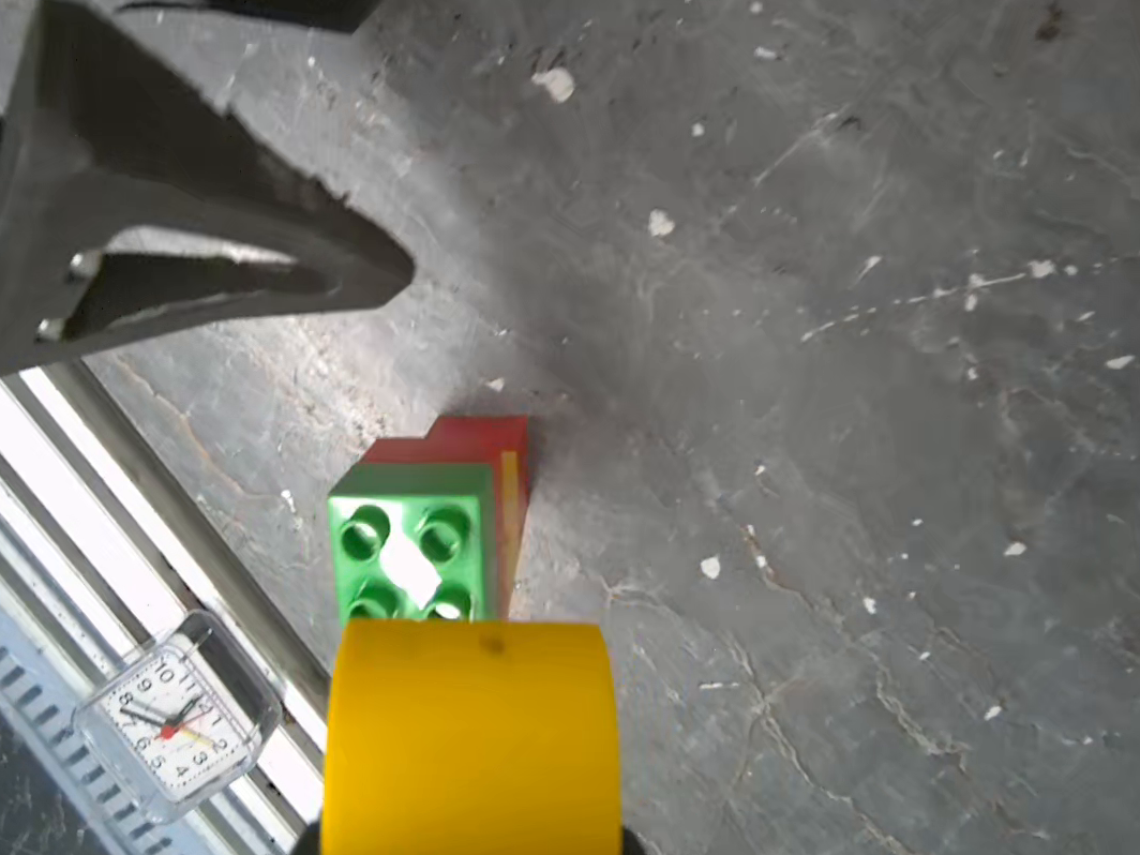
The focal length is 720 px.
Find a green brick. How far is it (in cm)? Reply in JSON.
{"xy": [409, 515], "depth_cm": 14.3}
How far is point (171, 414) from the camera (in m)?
0.273
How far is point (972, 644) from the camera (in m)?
0.252
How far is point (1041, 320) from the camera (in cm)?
22.0
